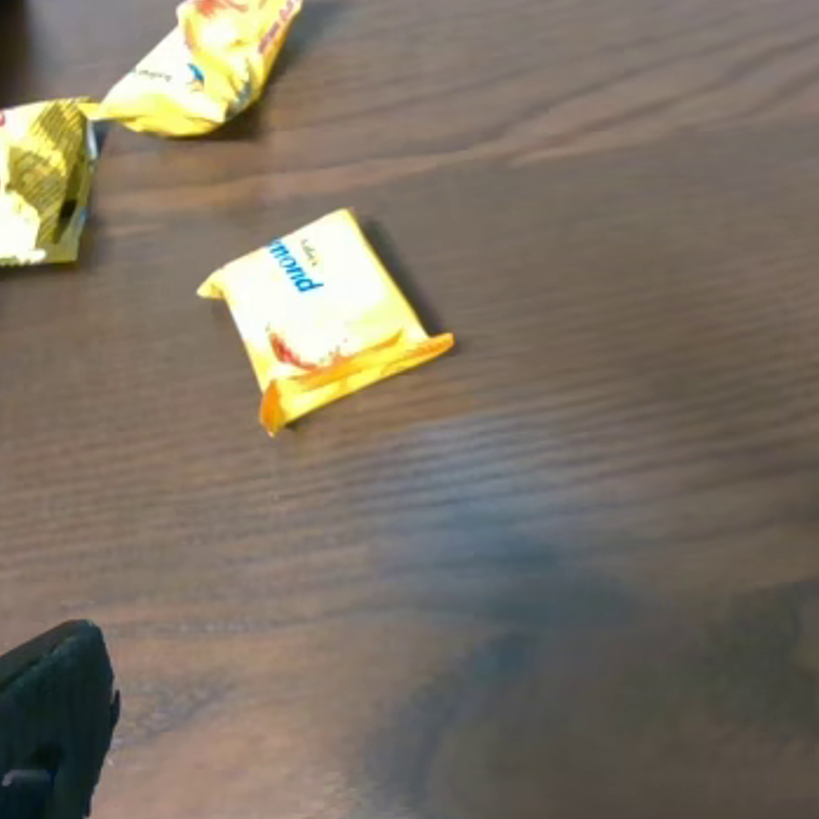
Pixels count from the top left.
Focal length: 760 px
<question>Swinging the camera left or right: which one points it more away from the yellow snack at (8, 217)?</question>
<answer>right</answer>
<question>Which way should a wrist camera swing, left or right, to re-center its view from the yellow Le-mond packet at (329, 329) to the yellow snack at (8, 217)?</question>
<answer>left</answer>
